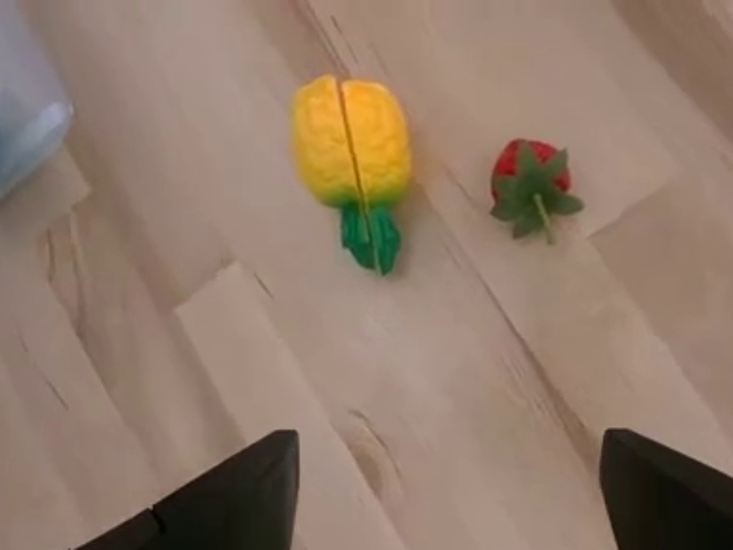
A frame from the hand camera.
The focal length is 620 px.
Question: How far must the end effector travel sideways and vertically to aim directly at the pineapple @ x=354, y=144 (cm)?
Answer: 3.0 cm to the left, 4.5 cm up.

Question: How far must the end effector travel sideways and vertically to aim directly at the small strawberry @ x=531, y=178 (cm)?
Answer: 3.9 cm to the right, 3.3 cm up.

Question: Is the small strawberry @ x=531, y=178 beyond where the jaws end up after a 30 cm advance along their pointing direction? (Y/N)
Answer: N.

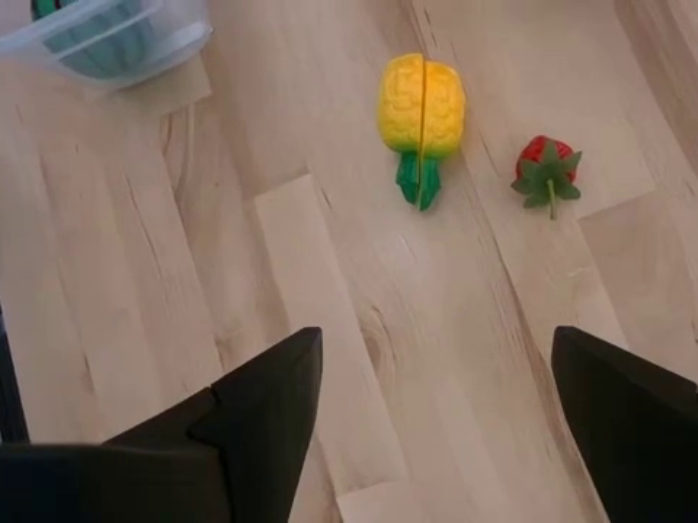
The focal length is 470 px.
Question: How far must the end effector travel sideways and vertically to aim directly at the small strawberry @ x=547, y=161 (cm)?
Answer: 6.4 cm to the right, 2.1 cm up.

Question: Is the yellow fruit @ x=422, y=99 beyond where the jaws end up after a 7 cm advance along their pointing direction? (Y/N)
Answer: Y.

